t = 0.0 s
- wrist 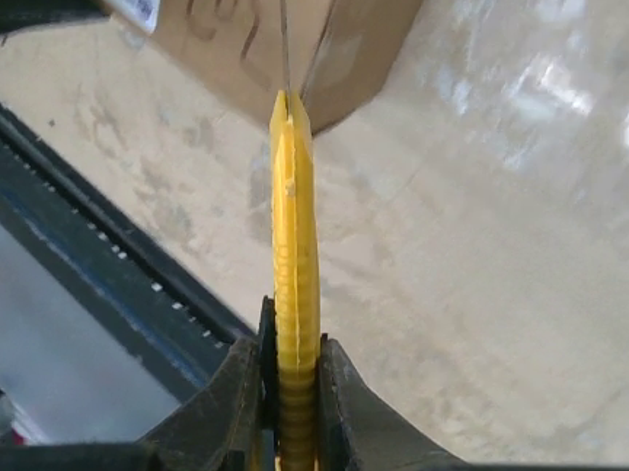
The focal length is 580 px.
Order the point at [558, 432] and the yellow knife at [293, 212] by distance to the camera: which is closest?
yellow knife at [293, 212]
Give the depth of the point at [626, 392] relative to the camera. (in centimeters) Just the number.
25.9
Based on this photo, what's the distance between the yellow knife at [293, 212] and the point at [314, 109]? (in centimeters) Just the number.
11.7
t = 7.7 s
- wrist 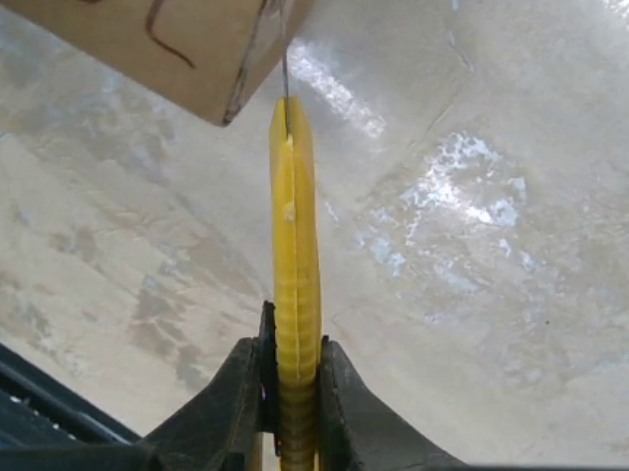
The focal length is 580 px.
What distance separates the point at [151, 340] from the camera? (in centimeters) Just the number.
32.9
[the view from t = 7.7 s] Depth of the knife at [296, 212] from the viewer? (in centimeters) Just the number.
11.3
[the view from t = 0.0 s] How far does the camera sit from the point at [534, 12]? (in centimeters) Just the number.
22.0
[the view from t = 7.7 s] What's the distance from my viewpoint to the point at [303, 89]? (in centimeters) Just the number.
23.7
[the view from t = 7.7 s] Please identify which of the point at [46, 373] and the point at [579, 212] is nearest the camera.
point at [579, 212]
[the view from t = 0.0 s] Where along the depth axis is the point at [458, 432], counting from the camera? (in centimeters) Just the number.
33.4
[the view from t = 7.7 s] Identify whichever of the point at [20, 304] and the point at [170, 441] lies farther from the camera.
point at [20, 304]
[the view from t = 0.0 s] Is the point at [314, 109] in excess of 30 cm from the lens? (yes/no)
no
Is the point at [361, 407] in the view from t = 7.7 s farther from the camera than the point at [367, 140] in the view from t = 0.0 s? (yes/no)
no
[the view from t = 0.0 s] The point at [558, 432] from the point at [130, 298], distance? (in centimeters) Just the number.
35.1
